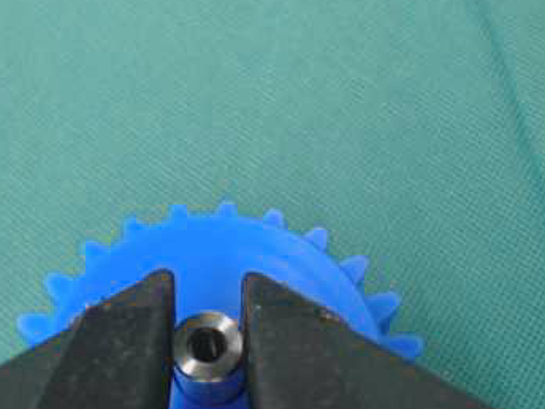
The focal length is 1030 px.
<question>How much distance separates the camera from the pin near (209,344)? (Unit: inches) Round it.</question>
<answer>6</answer>
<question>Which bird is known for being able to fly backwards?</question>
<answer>The hummingbird</answer>
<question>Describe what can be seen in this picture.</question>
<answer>Two black gripper fingers are on either side of a hollow-ended metal cylinder, above a blue gear-like disc on a green fabric surface.</answer>
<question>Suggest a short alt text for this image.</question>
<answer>Blue toothed disc beneath black gripper fingers</answer>
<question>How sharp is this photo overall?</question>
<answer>It is somewhat soft and low in resolution, though the main shapes are still clear.</answer>
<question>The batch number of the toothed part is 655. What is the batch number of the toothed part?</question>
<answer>655</answer>
